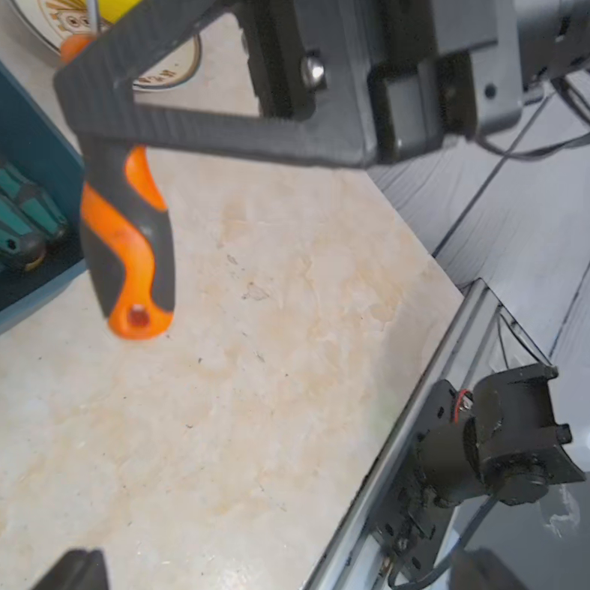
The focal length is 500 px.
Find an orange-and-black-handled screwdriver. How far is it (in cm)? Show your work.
Location: (124, 208)
Endpoints: (81, 241), (171, 234)
Span in the image = √((171 - 81)² + (241 - 234)²) = 90 px
Physical span ≈ 2.4 cm
Distance = focal length · physical span / span in the image = 500 · 2.4 / 90 = 13.3 cm
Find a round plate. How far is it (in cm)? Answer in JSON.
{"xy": [49, 8], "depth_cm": 46.3}
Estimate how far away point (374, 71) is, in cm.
11.5
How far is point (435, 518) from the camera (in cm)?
45.2
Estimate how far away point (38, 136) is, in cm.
33.7
